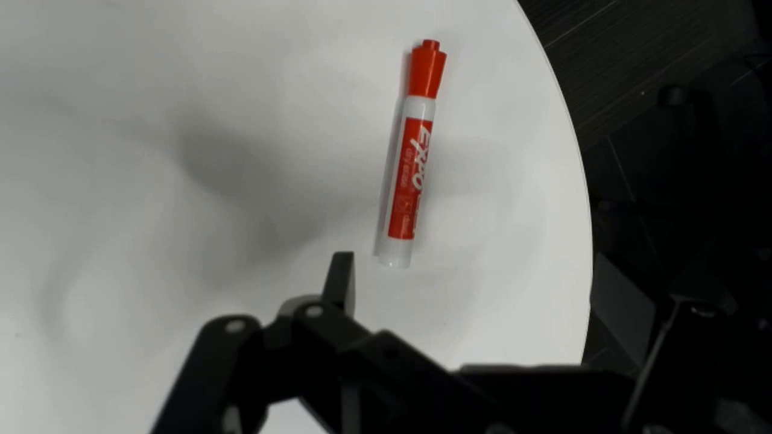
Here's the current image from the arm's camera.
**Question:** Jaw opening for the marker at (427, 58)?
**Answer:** approximately 0.6 in

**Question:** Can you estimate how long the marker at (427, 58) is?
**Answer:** approximately 4.7 in

